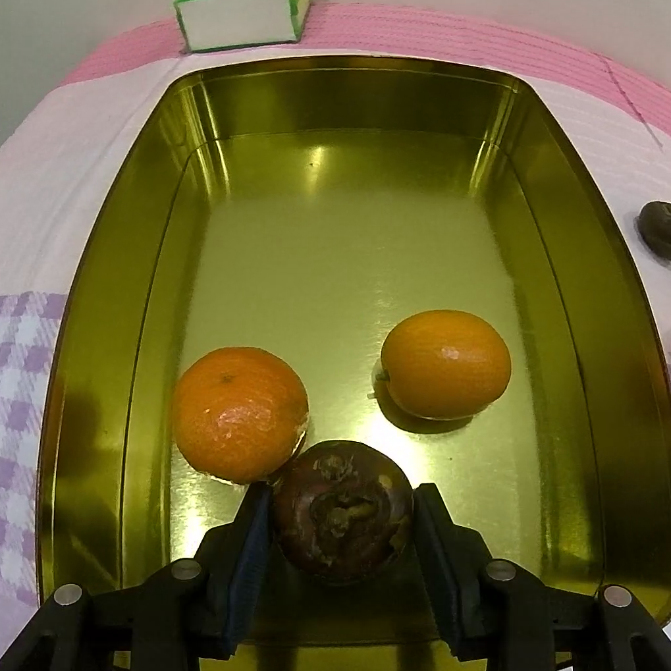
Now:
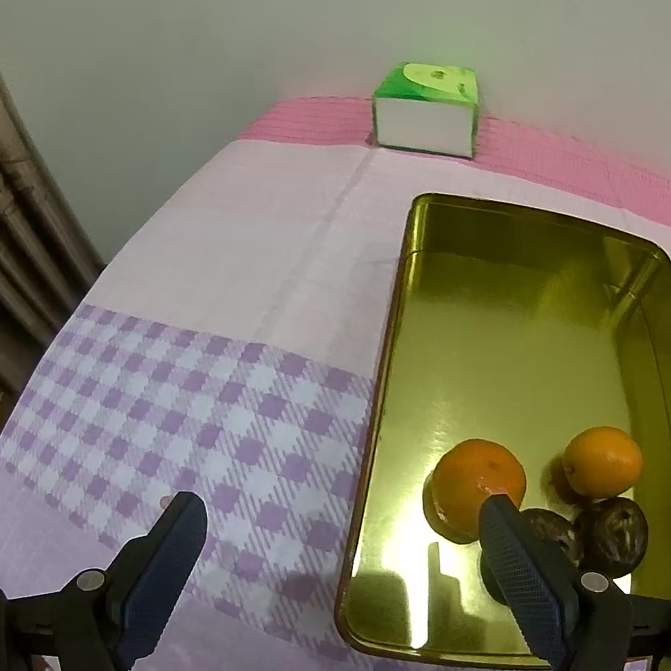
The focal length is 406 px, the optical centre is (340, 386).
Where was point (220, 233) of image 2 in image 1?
[17, 187]
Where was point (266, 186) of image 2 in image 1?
[67, 124]
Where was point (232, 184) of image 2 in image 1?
[38, 134]
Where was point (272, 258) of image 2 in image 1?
[55, 196]
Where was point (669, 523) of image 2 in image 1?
[577, 436]
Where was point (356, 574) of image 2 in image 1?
[126, 548]
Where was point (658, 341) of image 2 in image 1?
[532, 192]
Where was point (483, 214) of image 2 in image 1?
[264, 79]
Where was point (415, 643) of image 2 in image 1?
hidden
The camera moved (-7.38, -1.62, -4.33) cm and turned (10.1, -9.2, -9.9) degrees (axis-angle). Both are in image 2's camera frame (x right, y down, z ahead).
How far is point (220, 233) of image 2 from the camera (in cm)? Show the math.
Match in image 1: (17, 187)
Lens distortion: too large to triangulate
Depth by eye ~ 28.8 cm
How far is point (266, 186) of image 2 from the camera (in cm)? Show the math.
Match in image 1: (67, 124)
Lens distortion: too large to triangulate
Depth by eye ~ 31.8 cm
